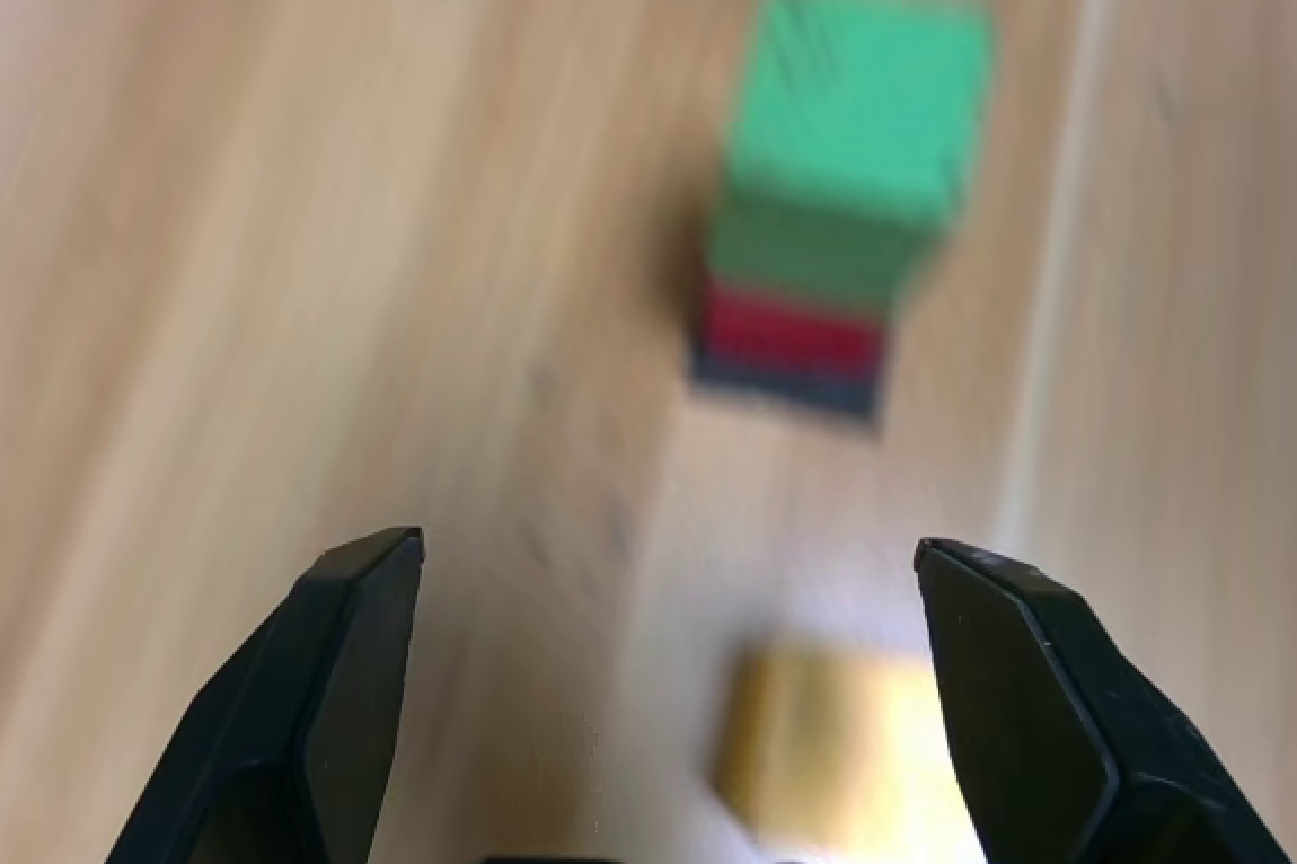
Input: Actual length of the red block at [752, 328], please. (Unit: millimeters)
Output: 45 millimeters.
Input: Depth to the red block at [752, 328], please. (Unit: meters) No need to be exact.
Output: 0.21 meters.
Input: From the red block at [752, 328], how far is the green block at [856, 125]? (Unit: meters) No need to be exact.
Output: 0.06 meters.
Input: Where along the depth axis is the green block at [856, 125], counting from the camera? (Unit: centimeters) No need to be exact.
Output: 15 centimeters.
